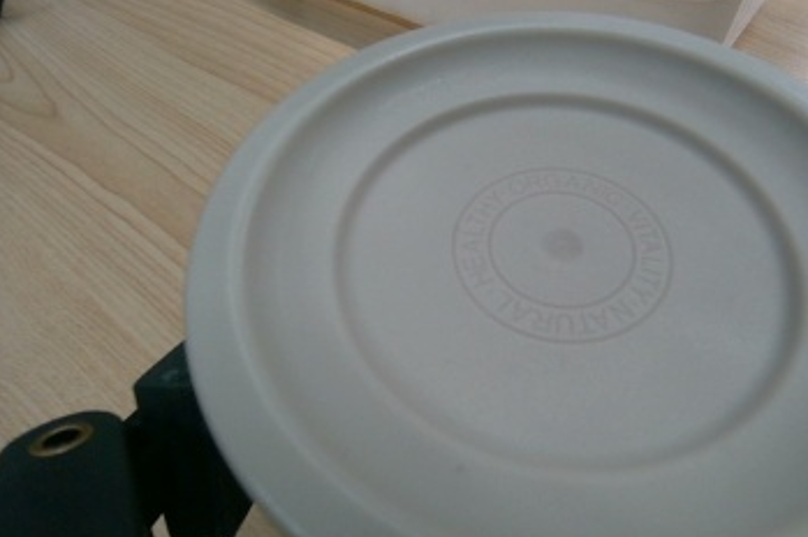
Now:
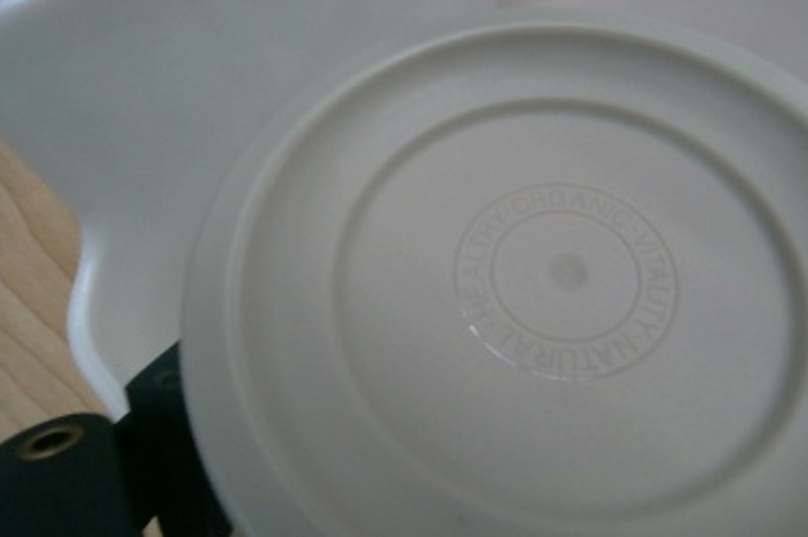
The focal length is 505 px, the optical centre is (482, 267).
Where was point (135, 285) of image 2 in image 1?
out of view
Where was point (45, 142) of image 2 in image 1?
out of view
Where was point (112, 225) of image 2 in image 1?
out of view
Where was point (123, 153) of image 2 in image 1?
out of view
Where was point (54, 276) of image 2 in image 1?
out of view
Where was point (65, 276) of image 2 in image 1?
out of view
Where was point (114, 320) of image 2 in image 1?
out of view
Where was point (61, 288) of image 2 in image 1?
out of view
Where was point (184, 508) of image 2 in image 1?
on the gripper
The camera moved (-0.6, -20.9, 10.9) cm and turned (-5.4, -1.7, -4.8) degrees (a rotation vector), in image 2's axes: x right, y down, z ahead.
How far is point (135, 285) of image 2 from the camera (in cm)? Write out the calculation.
Match in image 1: out of view, so can't triangulate
Estimated depth ≈ 10.2 cm
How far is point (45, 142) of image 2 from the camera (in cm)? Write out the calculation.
Match in image 1: out of view, so can't triangulate
Estimated depth ≈ 8.2 cm
